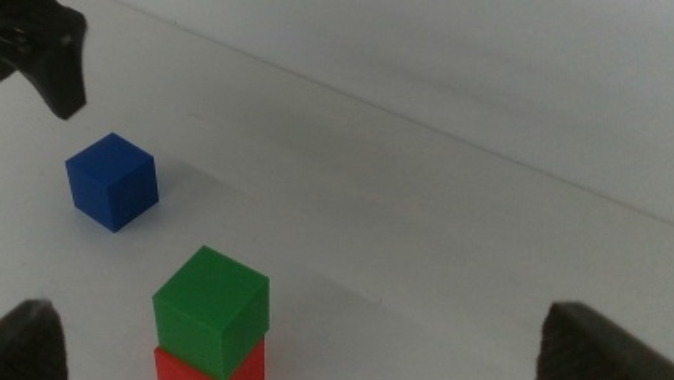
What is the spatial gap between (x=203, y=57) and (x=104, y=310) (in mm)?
321

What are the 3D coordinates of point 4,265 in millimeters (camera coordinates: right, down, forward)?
(-258, 59, 593)

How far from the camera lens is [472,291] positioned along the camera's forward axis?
608 millimetres

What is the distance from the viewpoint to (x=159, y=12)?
0.86m

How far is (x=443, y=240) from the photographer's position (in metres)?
0.64

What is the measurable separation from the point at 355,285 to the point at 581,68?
246 mm

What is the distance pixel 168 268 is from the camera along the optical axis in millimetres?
601

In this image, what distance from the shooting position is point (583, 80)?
0.64 m

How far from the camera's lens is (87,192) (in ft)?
2.00

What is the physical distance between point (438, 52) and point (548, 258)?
19.8cm

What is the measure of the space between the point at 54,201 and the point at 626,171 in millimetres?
475

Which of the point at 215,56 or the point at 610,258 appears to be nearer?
the point at 610,258

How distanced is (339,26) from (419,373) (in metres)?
0.34

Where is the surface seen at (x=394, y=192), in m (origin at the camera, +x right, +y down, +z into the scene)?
(0.049, 0.002, 0.672)

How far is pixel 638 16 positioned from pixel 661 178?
143mm

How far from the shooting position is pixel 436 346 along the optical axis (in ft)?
1.88

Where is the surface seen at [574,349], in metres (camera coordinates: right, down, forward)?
(0.032, 0.021, 0.110)

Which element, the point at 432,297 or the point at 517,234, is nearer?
the point at 432,297

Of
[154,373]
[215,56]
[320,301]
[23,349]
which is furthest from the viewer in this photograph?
[215,56]

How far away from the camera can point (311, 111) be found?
0.74 m

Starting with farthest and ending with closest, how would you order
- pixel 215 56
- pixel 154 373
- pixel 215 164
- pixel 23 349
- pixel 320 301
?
pixel 215 56
pixel 215 164
pixel 320 301
pixel 154 373
pixel 23 349

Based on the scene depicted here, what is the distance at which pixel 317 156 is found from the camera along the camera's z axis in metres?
0.70

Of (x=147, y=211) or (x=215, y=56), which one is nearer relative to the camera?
(x=147, y=211)
